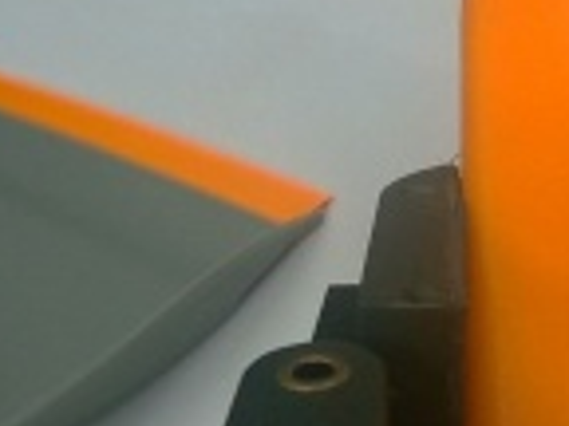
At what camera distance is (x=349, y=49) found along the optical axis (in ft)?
0.92

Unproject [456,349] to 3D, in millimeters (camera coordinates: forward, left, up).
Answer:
(76, -15, -12)

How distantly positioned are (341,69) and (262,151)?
0.124ft

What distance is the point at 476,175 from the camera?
0.10 meters

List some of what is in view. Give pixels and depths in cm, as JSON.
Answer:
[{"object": "orange handle", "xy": [547, 368], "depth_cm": 8.2}]

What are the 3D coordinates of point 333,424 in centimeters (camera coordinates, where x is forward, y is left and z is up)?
(6.7, -0.4, -1.6)

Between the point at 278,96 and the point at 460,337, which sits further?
the point at 278,96

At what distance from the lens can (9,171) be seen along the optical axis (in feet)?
0.99

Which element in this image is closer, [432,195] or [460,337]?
[460,337]

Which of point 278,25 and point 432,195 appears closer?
point 432,195

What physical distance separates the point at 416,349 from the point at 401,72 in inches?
7.77

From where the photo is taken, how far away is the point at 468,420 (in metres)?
0.08

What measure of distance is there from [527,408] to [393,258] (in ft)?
0.07

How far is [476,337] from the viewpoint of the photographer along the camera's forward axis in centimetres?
8.7

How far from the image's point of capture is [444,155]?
0.24 metres

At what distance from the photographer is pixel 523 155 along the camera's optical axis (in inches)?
3.71

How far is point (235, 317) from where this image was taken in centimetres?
23.1
